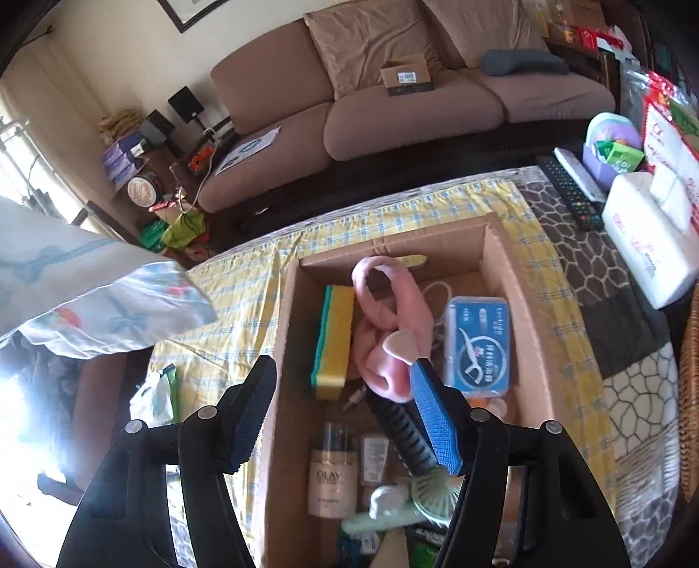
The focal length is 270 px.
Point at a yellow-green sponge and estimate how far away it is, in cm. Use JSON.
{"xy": [334, 341], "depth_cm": 23.2}
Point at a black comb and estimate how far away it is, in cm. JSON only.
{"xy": [406, 433], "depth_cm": 20.0}
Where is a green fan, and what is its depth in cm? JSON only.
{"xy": [428, 490], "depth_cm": 16.3}
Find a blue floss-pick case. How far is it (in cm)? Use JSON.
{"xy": [476, 345], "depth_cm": 20.9}
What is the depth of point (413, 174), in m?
0.871
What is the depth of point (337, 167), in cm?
87.9
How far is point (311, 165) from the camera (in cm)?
87.3
